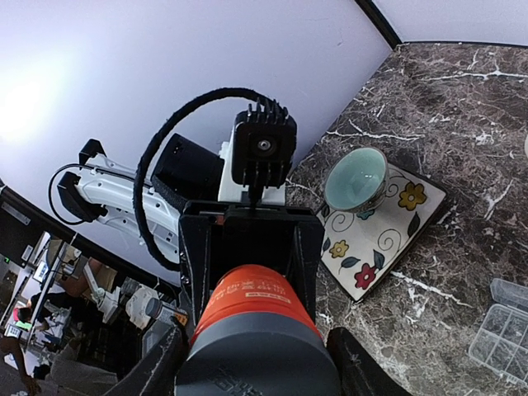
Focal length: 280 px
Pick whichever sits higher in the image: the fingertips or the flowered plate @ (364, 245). The flowered plate @ (364, 245).
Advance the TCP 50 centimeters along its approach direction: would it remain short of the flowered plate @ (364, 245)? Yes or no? No.
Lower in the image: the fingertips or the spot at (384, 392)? The spot at (384, 392).
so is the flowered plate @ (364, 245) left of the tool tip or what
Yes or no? No.
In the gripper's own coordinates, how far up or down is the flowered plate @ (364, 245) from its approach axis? 15.8 centimeters down.
